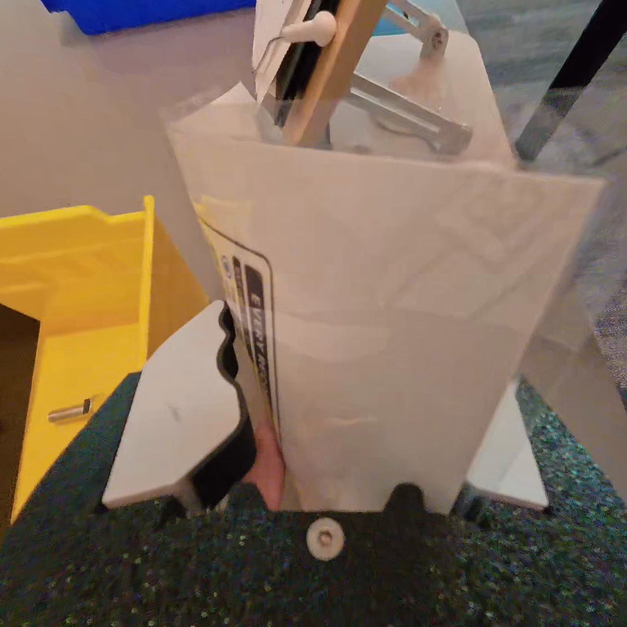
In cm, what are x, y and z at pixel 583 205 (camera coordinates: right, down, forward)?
(3.2, -1.3, 3.6)

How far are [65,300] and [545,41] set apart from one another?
6.802 ft

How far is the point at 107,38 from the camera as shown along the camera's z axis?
410mm

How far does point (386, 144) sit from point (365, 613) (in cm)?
33.6

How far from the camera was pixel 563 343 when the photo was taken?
0.723 feet

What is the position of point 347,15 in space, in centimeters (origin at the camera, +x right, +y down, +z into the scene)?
(1.3, -10.8, 11.8)

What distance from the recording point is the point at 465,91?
1.047 ft

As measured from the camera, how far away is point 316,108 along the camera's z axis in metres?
0.148

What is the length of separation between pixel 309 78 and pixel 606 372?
267mm

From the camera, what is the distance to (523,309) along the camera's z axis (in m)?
0.043

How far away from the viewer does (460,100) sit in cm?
31.5

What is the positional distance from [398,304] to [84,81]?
0.503 metres

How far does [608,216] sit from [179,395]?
1212 mm

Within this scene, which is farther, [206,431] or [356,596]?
[206,431]

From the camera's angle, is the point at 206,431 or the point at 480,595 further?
the point at 206,431

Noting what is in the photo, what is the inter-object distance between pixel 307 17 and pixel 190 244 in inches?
7.52

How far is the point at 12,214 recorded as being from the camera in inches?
12.43

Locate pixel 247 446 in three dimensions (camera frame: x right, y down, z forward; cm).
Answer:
(-1.6, 3.2, 7.4)

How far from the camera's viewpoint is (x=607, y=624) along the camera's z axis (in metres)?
0.039

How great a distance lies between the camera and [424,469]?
0.212 feet
